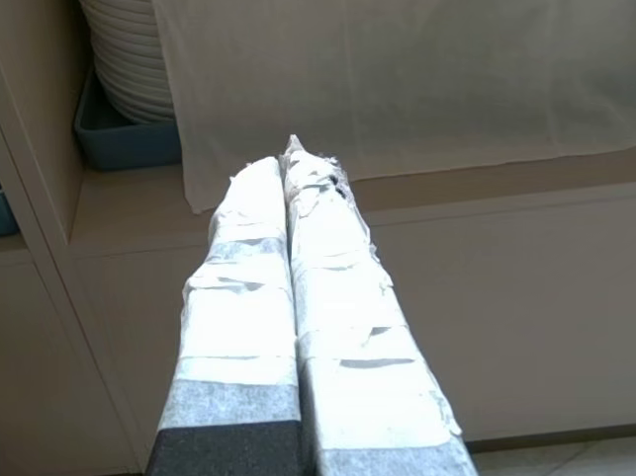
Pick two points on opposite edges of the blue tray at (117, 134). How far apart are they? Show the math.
Physical size ≈ 8.6 cm
Edge pixels: (77, 109), (165, 164)
Size in pixels = √((165 - 77)² + (164 - 109)²) = 104 px
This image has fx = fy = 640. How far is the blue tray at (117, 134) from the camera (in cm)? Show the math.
Depth = focal length × physical size / size in pixels = 640 × 8.6 / 104 = 52.9 cm
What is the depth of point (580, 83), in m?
0.480
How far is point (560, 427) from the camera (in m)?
0.659
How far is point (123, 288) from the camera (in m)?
0.504
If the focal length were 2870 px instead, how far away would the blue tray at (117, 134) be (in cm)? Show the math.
Depth = focal length × physical size / size in pixels = 2870 × 8.6 / 104 = 237.3 cm
